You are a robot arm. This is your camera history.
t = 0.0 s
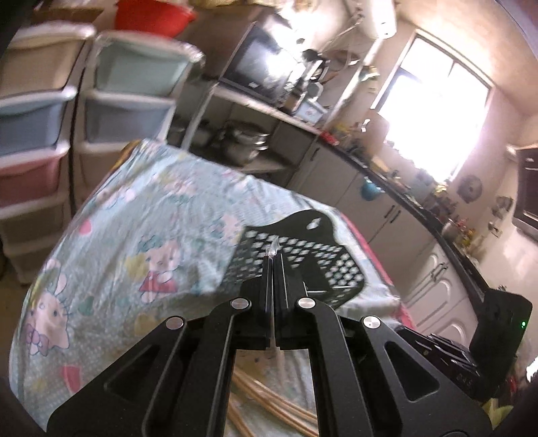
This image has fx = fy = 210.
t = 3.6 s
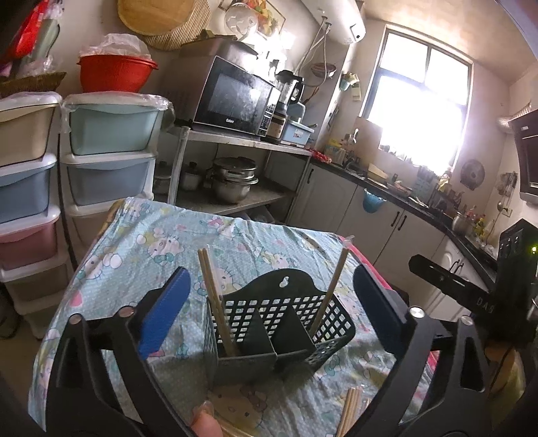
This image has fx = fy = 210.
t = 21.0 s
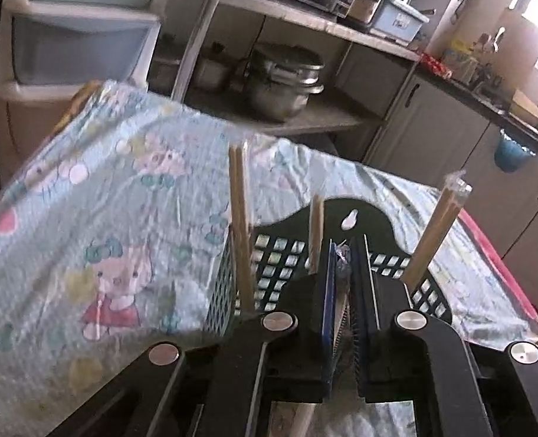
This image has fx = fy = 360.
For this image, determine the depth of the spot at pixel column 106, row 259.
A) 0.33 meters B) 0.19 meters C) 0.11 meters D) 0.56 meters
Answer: A
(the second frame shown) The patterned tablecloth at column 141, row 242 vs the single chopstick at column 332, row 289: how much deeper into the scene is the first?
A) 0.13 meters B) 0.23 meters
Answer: A
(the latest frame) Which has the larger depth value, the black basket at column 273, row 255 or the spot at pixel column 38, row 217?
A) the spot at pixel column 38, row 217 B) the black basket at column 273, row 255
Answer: A
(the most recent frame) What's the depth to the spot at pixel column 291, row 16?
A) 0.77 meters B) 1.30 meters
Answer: A
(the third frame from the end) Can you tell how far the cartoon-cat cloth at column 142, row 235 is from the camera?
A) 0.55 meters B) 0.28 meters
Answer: B
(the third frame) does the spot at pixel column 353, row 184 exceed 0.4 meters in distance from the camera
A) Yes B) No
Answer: A
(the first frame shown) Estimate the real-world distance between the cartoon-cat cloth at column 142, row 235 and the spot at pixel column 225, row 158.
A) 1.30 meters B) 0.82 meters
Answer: B
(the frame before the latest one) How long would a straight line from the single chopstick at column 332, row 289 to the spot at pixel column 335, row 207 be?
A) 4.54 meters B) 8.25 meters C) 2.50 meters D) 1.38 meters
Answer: D
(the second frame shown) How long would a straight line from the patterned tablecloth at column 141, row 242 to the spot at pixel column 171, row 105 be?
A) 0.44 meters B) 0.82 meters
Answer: A
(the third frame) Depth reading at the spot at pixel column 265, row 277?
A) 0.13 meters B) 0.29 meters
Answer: B
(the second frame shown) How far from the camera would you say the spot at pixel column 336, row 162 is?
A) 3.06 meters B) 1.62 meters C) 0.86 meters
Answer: B
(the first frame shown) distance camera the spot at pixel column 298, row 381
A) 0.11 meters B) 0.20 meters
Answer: B
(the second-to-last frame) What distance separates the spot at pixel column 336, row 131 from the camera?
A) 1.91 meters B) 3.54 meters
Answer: A
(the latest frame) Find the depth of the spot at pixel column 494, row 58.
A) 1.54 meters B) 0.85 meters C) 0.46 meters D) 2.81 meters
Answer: A
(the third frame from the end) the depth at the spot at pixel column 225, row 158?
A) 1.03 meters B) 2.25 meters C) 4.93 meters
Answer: A
